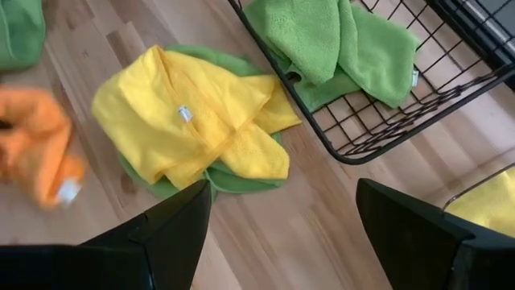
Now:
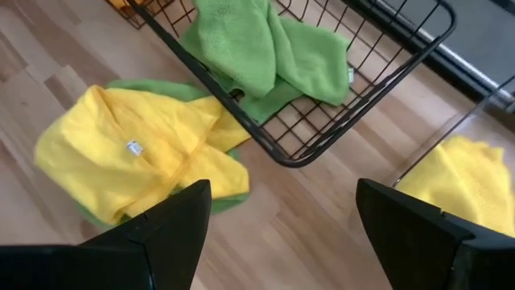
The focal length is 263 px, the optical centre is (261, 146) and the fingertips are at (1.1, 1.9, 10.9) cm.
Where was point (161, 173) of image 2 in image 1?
[206, 143]
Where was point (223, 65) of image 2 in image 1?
[284, 45]
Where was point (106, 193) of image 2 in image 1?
[151, 152]
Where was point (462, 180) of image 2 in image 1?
out of view
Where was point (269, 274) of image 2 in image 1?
[292, 264]
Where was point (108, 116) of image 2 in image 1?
[164, 78]
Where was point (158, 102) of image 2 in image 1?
[213, 72]
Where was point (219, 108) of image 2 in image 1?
[271, 88]
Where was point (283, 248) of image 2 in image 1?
[310, 241]
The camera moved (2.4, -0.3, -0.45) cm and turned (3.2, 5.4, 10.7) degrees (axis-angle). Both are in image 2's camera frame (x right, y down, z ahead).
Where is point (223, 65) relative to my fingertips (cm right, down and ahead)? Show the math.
Match in image 1: (284, 45)
Lens distortion: small
Corrected for the turn = (284, 45) rotated by (-3.2, -5.4, -10.7) degrees = (242, 61)
Disparity in x = 242 - 223 = 19 px
Pixels from centre = 242 - 261 = -19 px
Depth = (focal length * move right - pixels from centre * move ahead) / disparity = (263 * 2.4 - (-19) * (-0.45)) / 19 = (631.2 - 8.55) / 19 = 622.65 / 19 = 32.8 cm
Right of the camera = (x - centre x) * depth / focal length = (223 - 261) * 32.8 / 263 = -4.7 cm
Down from the camera = (y - centre y) * depth / focal length = (65 - 146) * 32.8 / 263 = -10.1 cm
From the fingertips = (right, down, depth) - fingertips = (-4.7, -10.1, 32.8) - (1.1, 1.9, 10.9) = (-5.8, -12.0, 21.9) cm
Between the fingers? no
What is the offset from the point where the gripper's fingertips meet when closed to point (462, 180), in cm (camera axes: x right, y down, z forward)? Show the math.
Match in image 1: out of view, so can't triangulate
Depth by eye ~ 23.2 cm
Right of the camera ~ 18.0 cm
Down from the camera ~ 3.1 cm
From the fingertips = (right, down, depth) - fingertips = (18.0, 3.1, 23.2) - (1.1, 1.9, 10.9) = (16.9, 1.2, 12.3) cm
Between the fingers? no
